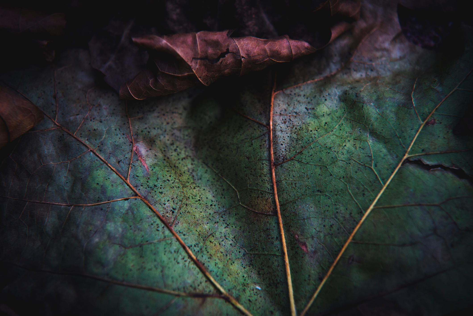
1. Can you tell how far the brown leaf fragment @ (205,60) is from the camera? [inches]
Roughly 3.6 inches from the viewpoint.
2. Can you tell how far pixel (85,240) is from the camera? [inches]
Roughly 3.3 inches from the viewpoint.
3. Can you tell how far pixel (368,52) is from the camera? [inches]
Roughly 4.0 inches from the viewpoint.
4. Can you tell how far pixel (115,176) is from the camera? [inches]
Roughly 3.5 inches from the viewpoint.
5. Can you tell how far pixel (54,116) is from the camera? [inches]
Roughly 3.7 inches from the viewpoint.
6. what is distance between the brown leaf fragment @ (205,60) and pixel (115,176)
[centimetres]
It's about 4.5 centimetres.
